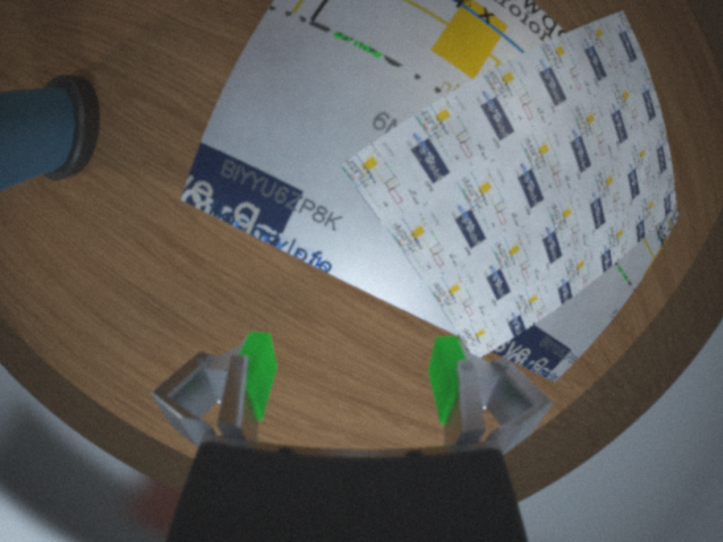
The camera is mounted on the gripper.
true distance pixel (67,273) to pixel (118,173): 148mm
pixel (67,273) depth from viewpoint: 201mm
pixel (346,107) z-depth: 160mm
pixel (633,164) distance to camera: 172mm
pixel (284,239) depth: 198mm
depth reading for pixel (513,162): 177mm
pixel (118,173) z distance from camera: 166mm
